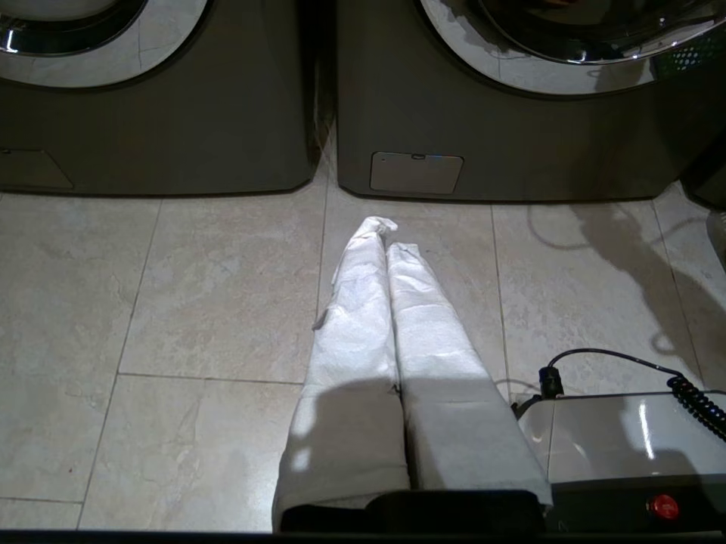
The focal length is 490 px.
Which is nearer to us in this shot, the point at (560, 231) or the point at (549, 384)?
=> point at (549, 384)
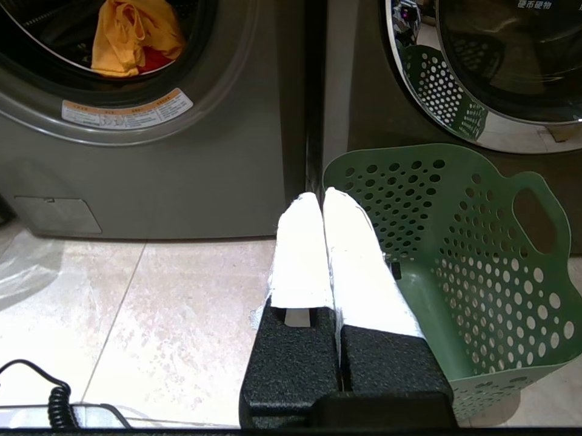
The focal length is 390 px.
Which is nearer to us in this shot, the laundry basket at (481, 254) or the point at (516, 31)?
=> point at (516, 31)
